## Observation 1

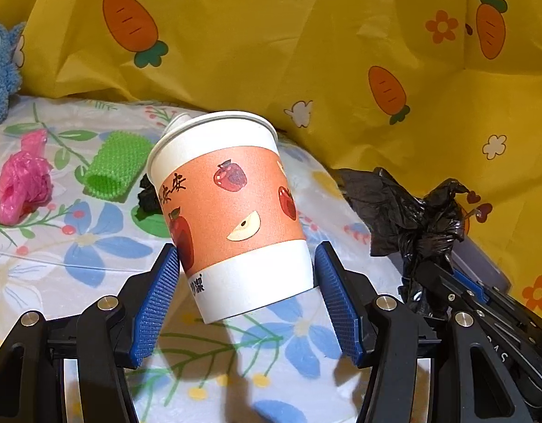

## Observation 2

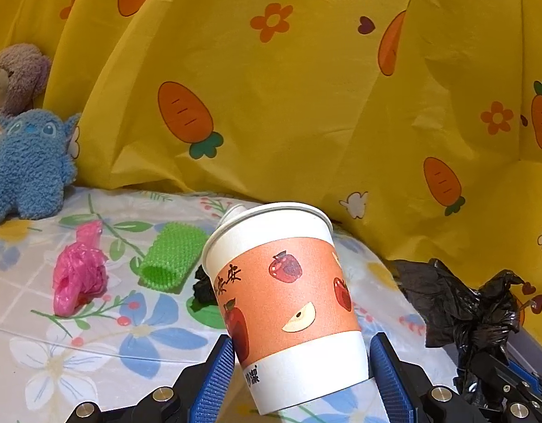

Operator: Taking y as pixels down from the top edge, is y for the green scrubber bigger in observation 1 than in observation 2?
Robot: no
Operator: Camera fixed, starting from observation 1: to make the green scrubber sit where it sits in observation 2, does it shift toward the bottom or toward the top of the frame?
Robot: toward the bottom
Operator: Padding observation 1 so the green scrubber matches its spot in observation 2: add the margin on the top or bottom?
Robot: top
